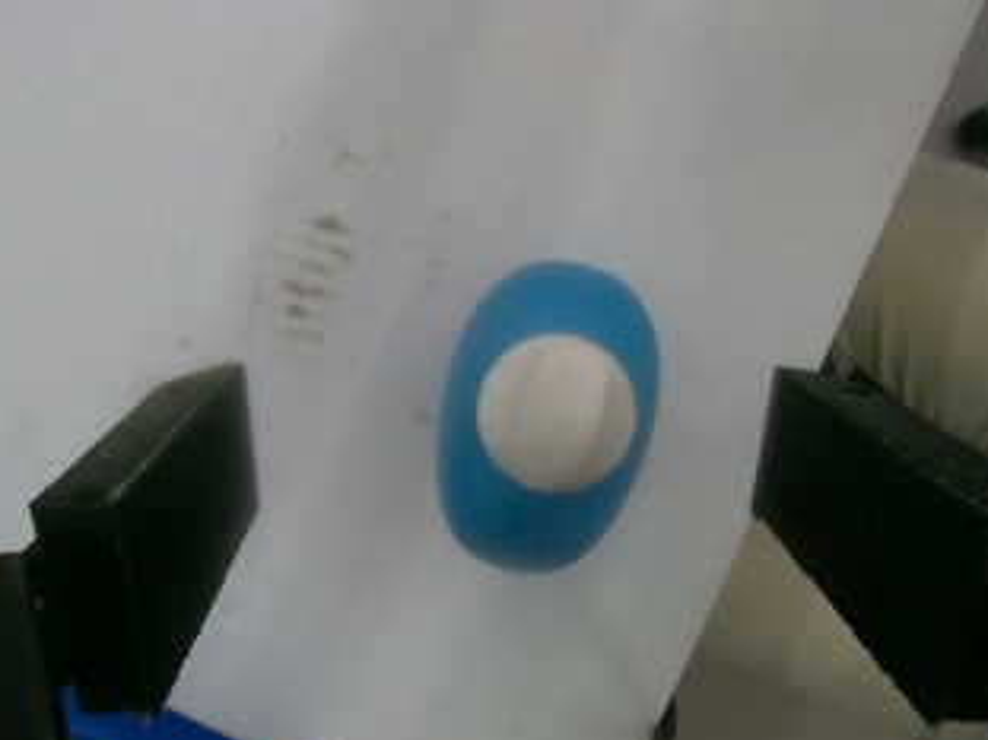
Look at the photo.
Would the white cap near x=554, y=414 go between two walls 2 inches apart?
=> yep
